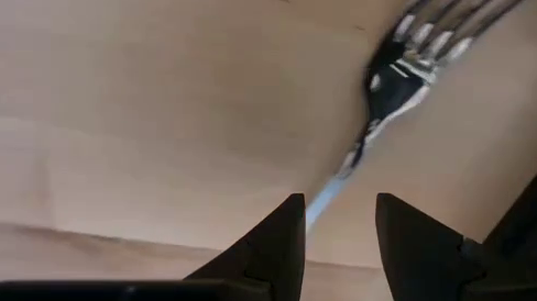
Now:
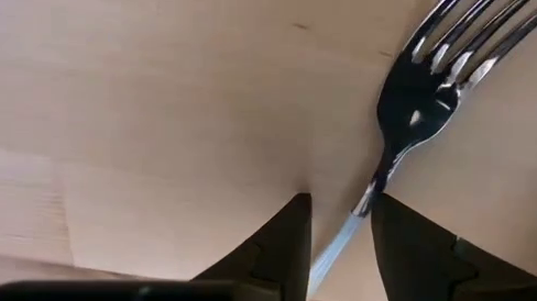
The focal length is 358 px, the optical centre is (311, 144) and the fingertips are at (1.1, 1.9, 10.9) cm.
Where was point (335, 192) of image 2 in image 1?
[320, 155]
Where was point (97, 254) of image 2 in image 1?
[78, 217]
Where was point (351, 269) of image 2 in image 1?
[331, 227]
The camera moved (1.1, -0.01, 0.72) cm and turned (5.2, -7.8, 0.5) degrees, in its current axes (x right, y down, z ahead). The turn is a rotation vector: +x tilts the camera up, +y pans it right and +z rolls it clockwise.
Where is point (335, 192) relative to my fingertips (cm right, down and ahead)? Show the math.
Match in image 1: (320, 155)
Lens distortion: small
Corrected for the turn = (320, 155) rotated by (-5.2, 7.8, -0.5) degrees = (370, 188)
Parallax in x = 370 - 335 = 35 px
Pixels from centre = 370 - 311 = 59 px
Depth = (focal length * move right - pixels from centre * move ahead) / parallax = (358 * 1.1 - 59 * 0.72) / 35 = (393.8 - 42.48) / 35 = 351.32 / 35 = 10.0 cm
Right of the camera = (x - centre x) * depth / focal length = (335 - 311) * 10.0 / 358 = 0.7 cm
Down from the camera = (y - centre y) * depth / focal length = (192 - 144) * 10.0 / 358 = 1.3 cm
From the fingertips = (right, down, depth) - fingertips = (0.7, 1.3, 10.0) - (1.1, 1.9, 10.9) = (-0.4, -0.6, -0.9) cm
Is that point where the fingertips would close? yes
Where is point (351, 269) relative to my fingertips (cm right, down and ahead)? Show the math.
Match in image 1: (331, 227)
Lens distortion: small
Corrected for the turn = (331, 227) rotated by (-5.2, 7.8, -0.5) degrees = (383, 264)
Parallax in x = 383 - 351 = 32 px
Pixels from centre = 383 - 311 = 72 px
Depth = (focal length * move right - pixels from centre * move ahead) / parallax = (358 * 1.1 - 72 * 0.72) / 32 = (393.8 - 51.84) / 32 = 341.96 / 32 = 10.7 cm
Right of the camera = (x - centre x) * depth / focal length = (351 - 311) * 10.7 / 358 = 1.2 cm
Down from the camera = (y - centre y) * depth / focal length = (269 - 144) * 10.7 / 358 = 3.7 cm
From the fingertips = (right, down, depth) - fingertips = (1.2, 3.7, 10.7) - (1.1, 1.9, 10.9) = (0.1, 1.8, -0.2) cm
Is that point where the fingertips would close? maybe
